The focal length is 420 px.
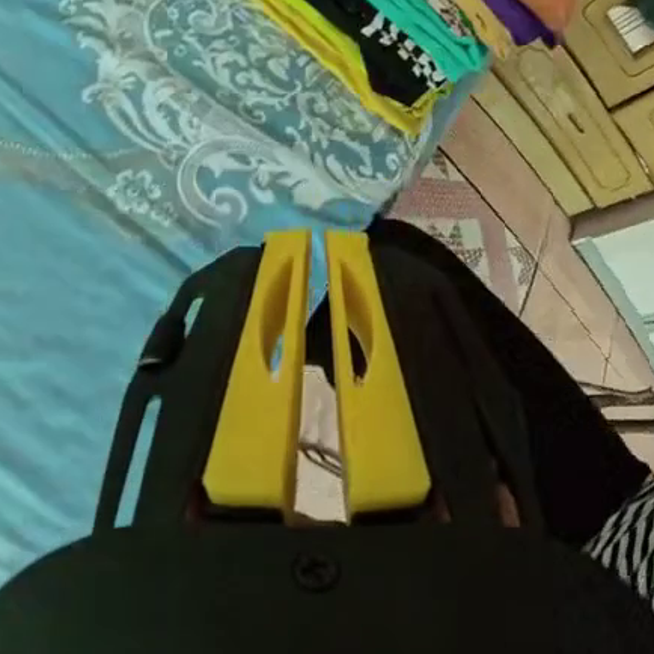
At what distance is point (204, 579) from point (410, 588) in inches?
1.08

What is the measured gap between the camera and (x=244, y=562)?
0.054 m

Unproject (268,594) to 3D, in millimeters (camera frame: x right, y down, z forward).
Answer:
(-7, 36, 51)

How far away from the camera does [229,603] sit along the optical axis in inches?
1.97

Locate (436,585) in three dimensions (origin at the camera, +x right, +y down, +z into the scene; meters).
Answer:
(0.015, 0.036, 0.052)

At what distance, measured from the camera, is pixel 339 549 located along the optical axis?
0.056 meters

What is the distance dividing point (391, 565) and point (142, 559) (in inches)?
1.35

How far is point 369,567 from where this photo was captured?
0.054 meters

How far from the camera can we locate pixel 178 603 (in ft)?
0.162

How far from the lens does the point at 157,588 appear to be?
50 mm

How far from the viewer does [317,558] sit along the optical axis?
2.17 inches

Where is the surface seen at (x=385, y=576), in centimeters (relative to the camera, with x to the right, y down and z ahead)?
(0.8, 3.4, 5.3)

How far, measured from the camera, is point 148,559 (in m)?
0.053

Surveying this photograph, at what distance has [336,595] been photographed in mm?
51
